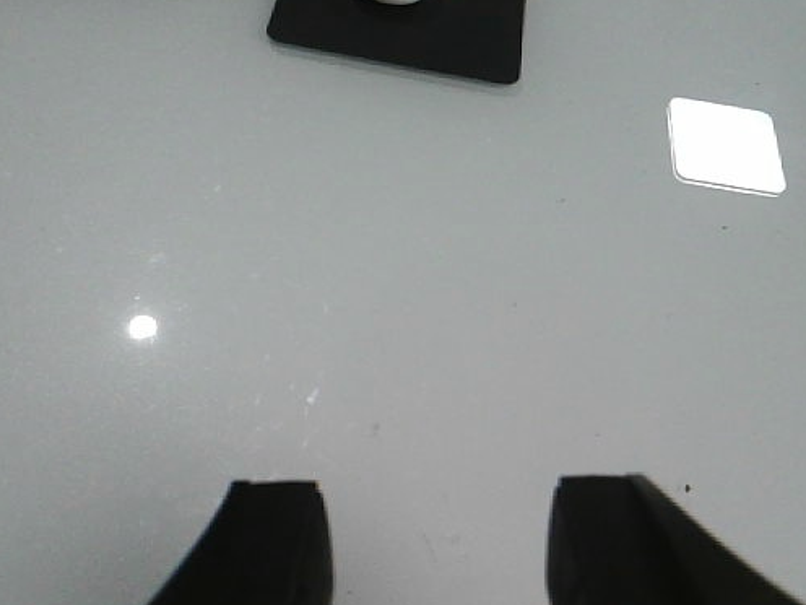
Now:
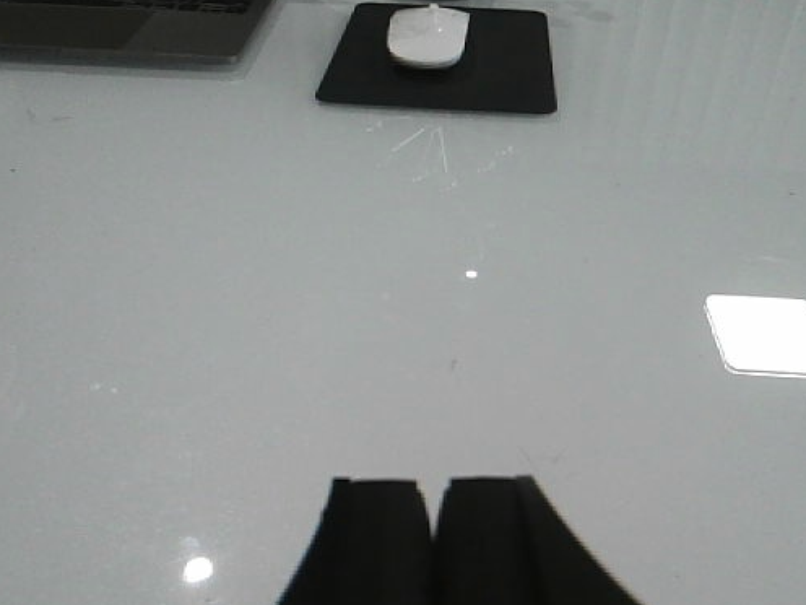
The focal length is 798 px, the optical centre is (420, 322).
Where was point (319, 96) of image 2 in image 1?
[270, 32]
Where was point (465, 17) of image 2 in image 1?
out of view
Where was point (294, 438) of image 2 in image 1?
hidden
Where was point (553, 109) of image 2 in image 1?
[516, 79]
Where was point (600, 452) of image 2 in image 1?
[493, 542]
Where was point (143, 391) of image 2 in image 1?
[83, 447]
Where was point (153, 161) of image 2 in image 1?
[88, 122]
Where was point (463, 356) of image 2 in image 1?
[387, 422]
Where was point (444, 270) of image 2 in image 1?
[380, 307]
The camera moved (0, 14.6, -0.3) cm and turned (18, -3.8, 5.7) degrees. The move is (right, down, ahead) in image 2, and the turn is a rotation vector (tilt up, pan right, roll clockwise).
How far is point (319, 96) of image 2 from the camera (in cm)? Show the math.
Same point in image 1: (270, 32)
Lens distortion: small
Corrected for the turn = (270, 32) rotated by (-18, 3.8, -5.7) degrees = (317, 308)
Parallax in y = 308 - 96 = 212 px
Pixels from centre = 308 - 322 = -14 px
Depth = (focal length * move down - pixels from centre * move ahead) / parallax = (798 * 14.6 - (-14) * (-0.3)) / 212 = (11650.8 - 4.2) / 212 = 11646.6 / 212 = 54.9 cm
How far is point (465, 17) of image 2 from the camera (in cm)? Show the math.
Same point in image 1: out of view, so can't triangulate
Estimated depth ~ 61.7 cm
